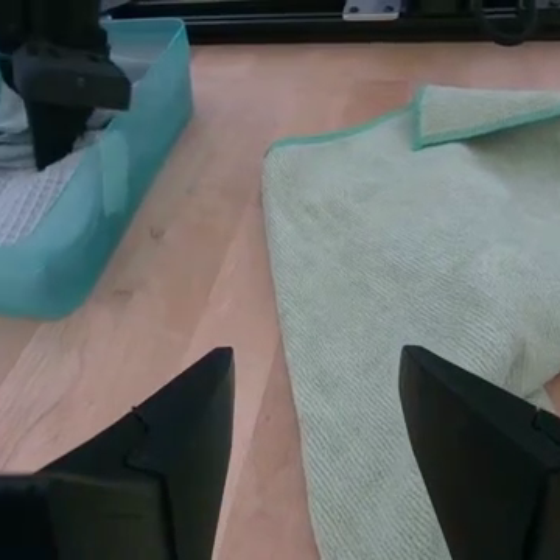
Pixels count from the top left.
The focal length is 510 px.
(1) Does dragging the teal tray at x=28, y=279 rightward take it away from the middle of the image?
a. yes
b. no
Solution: b
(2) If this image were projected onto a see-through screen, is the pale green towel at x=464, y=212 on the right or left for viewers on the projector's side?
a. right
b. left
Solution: a
